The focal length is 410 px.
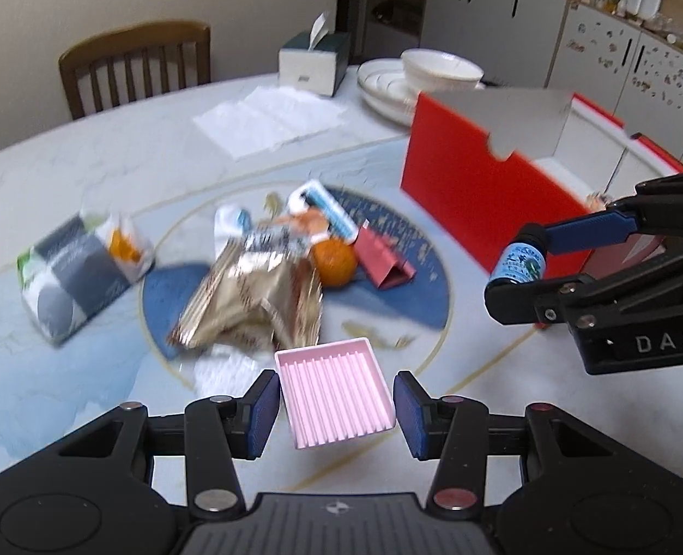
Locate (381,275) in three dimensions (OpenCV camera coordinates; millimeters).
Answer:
(30, -2, 306)

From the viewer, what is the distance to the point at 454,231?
1.189ft

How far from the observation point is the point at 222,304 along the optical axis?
0.250 metres

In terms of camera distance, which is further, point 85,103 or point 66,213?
point 85,103

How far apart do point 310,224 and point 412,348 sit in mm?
137

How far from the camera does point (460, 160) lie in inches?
12.72

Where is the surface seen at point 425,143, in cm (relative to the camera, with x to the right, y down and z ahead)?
(7.7, -12.2, 35.4)

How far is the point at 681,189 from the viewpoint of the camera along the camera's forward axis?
0.490ft

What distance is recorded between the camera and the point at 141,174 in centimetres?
40.5

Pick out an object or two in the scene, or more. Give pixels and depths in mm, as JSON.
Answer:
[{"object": "red box", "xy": [477, 208], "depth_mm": 325}, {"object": "pink ridged tray", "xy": [336, 393], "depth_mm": 157}]

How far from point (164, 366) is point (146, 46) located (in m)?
1.084

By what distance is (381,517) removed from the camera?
56mm

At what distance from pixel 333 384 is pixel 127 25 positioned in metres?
1.224

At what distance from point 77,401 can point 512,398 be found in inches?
11.62

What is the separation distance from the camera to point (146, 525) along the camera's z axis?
0.161 feet

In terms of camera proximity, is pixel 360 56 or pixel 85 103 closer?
pixel 85 103

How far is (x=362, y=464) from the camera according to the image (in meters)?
0.219

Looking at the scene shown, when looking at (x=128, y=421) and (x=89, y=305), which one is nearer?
(x=128, y=421)
